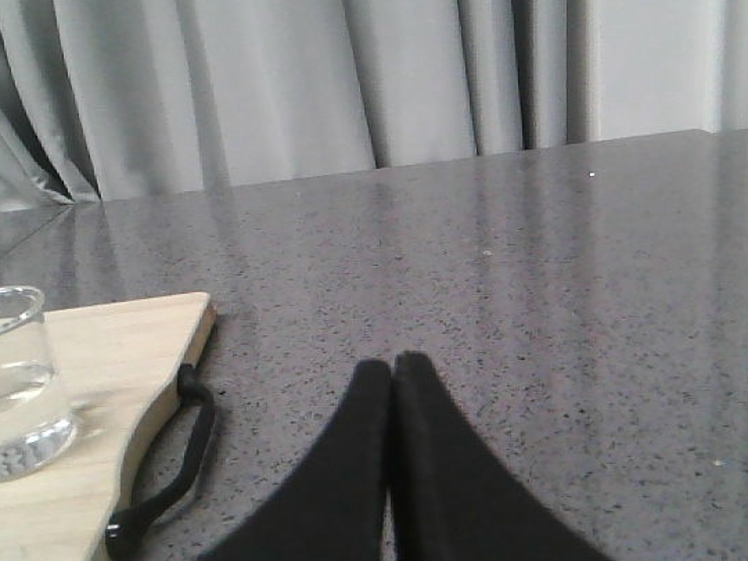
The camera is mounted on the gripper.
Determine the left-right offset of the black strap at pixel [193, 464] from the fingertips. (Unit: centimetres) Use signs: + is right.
-8.0
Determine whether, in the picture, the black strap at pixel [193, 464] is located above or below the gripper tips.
Below.
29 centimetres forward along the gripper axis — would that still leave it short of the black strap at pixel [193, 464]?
No.
